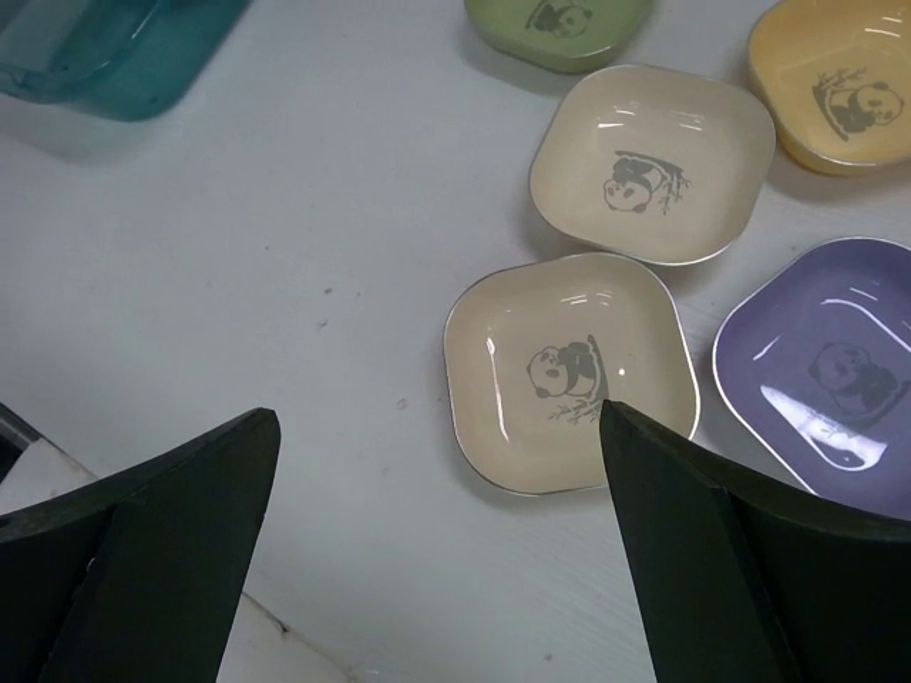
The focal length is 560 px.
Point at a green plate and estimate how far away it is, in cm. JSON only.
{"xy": [567, 36], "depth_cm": 45.2}
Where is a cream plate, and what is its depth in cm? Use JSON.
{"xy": [545, 340], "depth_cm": 37.7}
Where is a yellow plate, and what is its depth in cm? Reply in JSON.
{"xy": [830, 60], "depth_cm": 39.6}
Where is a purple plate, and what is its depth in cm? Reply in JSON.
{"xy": [814, 349], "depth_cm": 33.9}
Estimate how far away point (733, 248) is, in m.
0.372
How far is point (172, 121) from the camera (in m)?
0.513
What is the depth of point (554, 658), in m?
0.320
